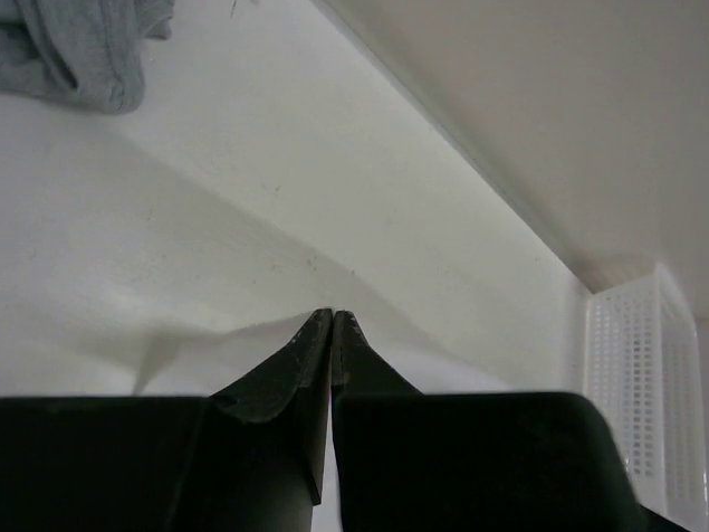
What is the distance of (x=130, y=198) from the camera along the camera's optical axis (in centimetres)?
24.7

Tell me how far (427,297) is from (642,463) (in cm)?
36.9

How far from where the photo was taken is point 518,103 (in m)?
0.441

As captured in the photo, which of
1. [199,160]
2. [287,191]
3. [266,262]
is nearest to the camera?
[199,160]

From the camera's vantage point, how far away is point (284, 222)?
0.318 meters

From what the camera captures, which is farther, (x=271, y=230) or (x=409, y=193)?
(x=409, y=193)

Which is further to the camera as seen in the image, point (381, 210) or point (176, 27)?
point (381, 210)

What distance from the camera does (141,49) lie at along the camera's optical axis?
26.3cm

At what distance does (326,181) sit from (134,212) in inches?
5.98

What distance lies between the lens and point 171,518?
0.092 ft

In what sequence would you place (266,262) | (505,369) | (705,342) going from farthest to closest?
(705,342) → (505,369) → (266,262)

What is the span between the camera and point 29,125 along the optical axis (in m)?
0.218

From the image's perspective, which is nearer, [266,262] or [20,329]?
[20,329]

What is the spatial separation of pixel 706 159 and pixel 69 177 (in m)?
0.554

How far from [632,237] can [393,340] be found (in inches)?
16.50

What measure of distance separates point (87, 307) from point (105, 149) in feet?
0.294

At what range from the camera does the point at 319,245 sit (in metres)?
0.338

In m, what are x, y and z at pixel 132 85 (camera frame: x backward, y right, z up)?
(-0.241, -0.124, 0.101)

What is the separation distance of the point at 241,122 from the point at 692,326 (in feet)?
2.731

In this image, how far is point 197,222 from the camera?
273mm

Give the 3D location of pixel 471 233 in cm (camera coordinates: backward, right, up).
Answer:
(-48.9, 13.1, 3.7)

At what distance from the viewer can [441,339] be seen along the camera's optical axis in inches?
16.77

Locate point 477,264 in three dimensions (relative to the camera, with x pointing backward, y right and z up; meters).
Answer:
(-0.488, 0.137, 0.002)
